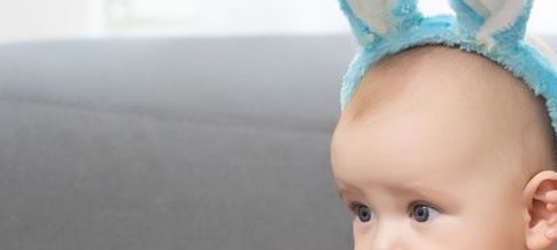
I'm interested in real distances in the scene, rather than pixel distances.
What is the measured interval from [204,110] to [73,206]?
214 mm

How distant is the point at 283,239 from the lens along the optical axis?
1.53 m

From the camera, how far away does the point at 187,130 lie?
1.59m

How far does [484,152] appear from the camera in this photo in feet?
3.36

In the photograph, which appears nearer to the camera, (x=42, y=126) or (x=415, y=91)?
(x=415, y=91)

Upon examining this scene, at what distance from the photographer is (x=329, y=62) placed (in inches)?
67.1

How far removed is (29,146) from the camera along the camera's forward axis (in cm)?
156

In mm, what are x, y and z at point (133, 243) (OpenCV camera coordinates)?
(-179, 147, 1517)

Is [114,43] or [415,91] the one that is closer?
[415,91]

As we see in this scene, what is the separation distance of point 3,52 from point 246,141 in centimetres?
38

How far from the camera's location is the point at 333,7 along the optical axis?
194 cm

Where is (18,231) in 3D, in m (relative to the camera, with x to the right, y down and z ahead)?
(-0.32, 0.13, 1.51)

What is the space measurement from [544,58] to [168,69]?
73cm

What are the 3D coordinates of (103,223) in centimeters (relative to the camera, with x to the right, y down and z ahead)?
(-22, 12, 152)

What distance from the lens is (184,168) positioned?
1.56m

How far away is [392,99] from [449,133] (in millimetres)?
63

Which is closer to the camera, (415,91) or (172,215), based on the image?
(415,91)

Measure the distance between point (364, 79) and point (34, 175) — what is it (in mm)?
582

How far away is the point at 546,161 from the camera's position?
1059 millimetres

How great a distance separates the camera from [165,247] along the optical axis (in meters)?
1.52

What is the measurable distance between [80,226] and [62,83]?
8.6 inches
